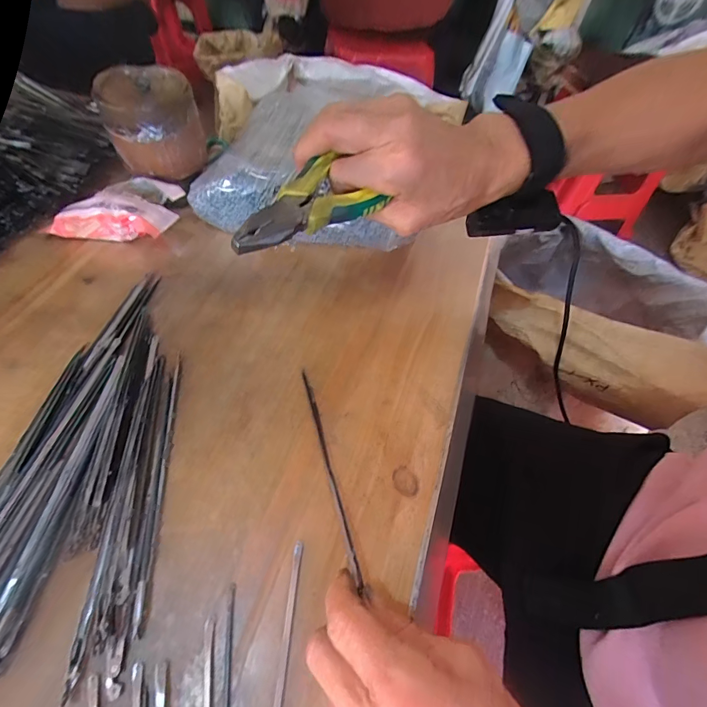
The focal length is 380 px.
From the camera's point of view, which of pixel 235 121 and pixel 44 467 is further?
pixel 235 121

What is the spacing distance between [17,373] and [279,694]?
0.969 feet

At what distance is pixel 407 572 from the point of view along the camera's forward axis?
0.786 feet

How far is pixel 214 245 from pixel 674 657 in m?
0.479

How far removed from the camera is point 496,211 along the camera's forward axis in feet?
0.968

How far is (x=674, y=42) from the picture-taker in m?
1.674

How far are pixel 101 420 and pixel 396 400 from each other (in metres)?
0.218

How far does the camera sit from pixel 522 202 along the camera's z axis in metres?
0.292

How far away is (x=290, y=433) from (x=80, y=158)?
39.6cm

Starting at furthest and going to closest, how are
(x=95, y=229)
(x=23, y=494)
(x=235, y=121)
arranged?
(x=235, y=121) > (x=95, y=229) > (x=23, y=494)

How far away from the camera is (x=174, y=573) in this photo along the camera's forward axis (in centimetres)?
22.8

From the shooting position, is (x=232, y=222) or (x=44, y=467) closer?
(x=44, y=467)

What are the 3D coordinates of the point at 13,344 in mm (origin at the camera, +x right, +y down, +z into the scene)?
(-278, -8, 311)

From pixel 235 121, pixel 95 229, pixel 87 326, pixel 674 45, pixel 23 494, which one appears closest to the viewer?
pixel 23 494

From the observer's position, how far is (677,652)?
0.758ft

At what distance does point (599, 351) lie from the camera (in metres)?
0.442

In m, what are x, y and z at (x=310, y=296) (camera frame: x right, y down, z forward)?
(-0.041, -0.054, 0.361)

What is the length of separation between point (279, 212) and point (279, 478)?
17.3 cm

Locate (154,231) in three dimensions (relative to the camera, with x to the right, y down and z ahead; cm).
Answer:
(-18.7, -11.4, 35.6)

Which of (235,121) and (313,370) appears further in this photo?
(235,121)

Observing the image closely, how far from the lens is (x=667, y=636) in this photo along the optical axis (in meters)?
0.239

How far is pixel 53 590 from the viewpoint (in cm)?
21.8

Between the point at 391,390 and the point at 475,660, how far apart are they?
0.180 meters
